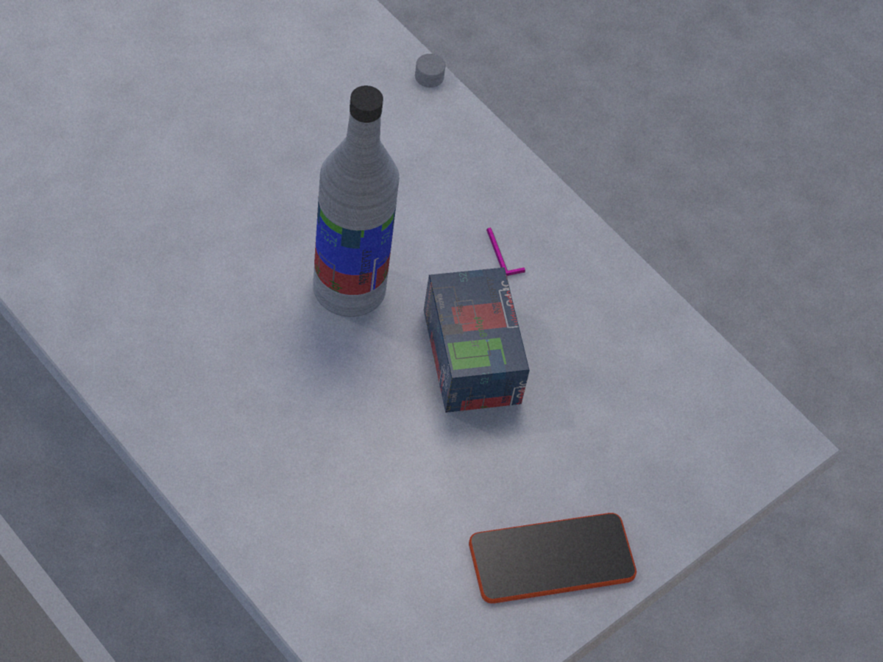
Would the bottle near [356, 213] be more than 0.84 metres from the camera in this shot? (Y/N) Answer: Y.
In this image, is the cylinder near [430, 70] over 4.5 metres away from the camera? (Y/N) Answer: N.
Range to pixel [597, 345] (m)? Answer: The camera's distance to pixel [597, 345] comes out to 2.00 metres.
